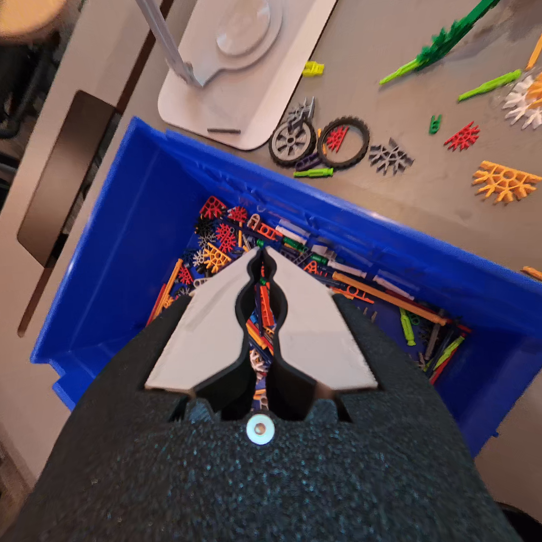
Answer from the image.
The surface at (x=215, y=280) has a depth from the camera of 10.4 cm.
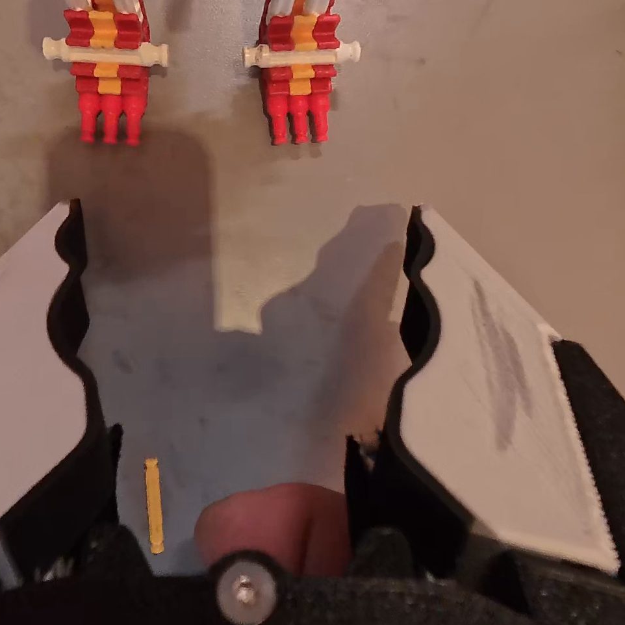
The surface at (x=97, y=79) has a depth from the camera of 13.4 cm.
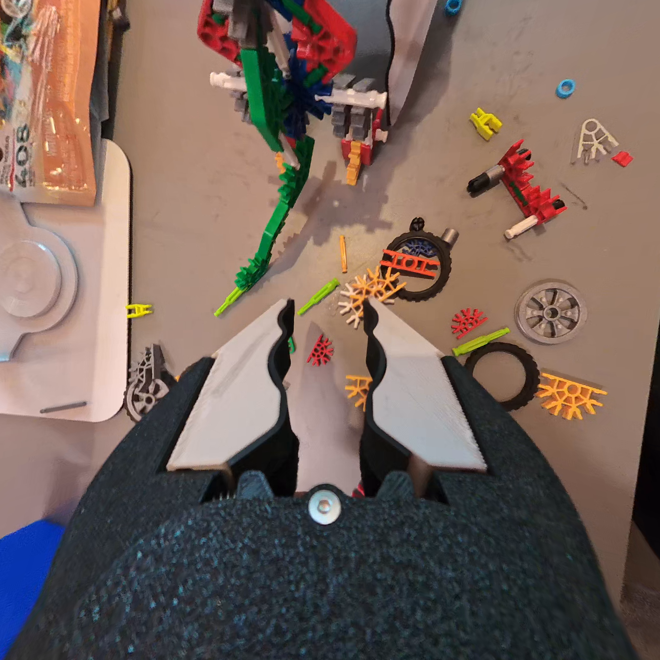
The surface at (x=184, y=628) has a depth from the camera of 3.8 cm.
